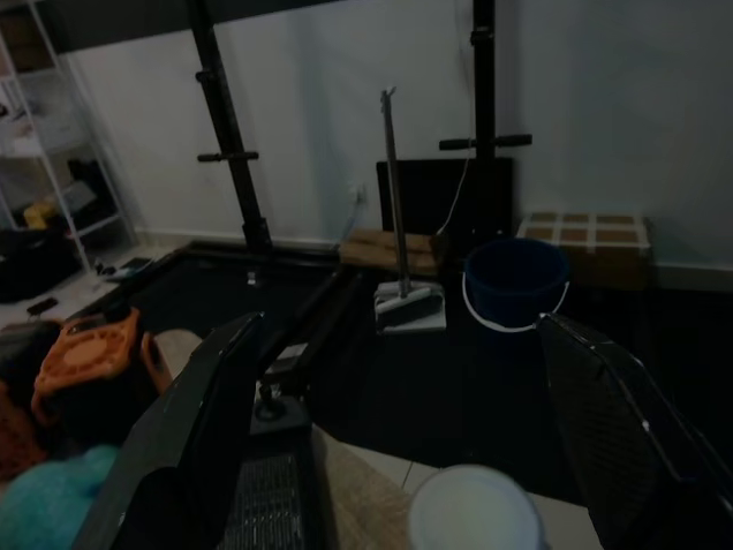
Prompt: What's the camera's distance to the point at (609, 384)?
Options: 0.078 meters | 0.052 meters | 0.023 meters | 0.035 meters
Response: 0.078 meters

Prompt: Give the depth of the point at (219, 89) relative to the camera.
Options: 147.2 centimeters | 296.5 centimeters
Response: 147.2 centimeters

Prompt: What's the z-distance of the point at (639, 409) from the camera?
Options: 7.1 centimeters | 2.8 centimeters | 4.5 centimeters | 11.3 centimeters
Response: 7.1 centimeters

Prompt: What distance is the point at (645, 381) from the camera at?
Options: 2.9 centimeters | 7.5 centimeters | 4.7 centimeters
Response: 7.5 centimeters

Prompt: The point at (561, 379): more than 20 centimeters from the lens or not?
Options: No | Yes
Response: No

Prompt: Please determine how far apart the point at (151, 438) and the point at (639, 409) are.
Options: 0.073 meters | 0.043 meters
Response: 0.073 meters

